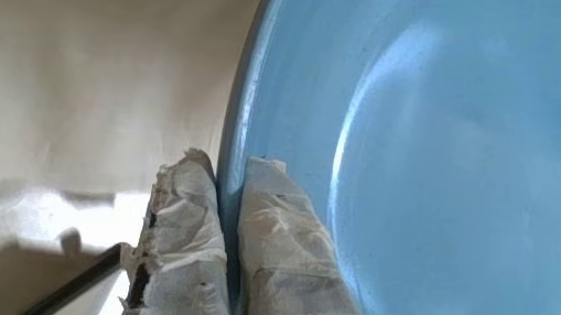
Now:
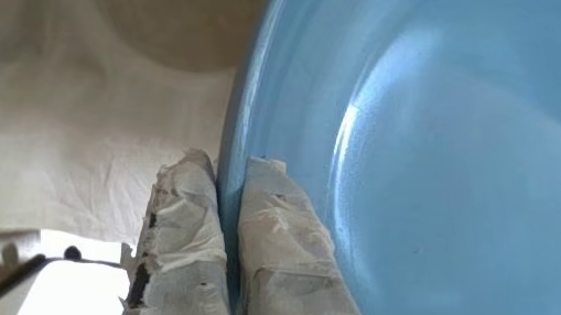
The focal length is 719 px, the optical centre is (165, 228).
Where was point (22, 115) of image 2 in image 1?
[134, 30]
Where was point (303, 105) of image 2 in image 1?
moved
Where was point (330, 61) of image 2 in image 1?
moved
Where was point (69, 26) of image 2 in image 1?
out of view
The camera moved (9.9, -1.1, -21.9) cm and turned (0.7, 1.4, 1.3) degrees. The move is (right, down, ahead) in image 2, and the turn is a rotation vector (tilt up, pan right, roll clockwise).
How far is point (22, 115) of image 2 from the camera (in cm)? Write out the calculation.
Match in image 1: (134, 30)
Lens distortion: small
Corrected for the turn = (134, 30) rotated by (-0.7, -1.4, -1.3) degrees = (112, 40)
Shift in x = 112 − 22 = 90 px
Pixels from centre = 112 − 165 = -53 px
Depth = (focal length × move right − pixels from centre × move ahead) ÷ shift = (719 × 9.9 − (-53) × (-21.9)) ÷ 90 = (7118.1 − 1160.7) ÷ 90 = 5957.4 ÷ 90 = 66.2 cm
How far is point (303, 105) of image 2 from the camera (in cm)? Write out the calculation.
Match in image 1: it moved, so can't triangulate
Depth by eye ≈ 14.9 cm
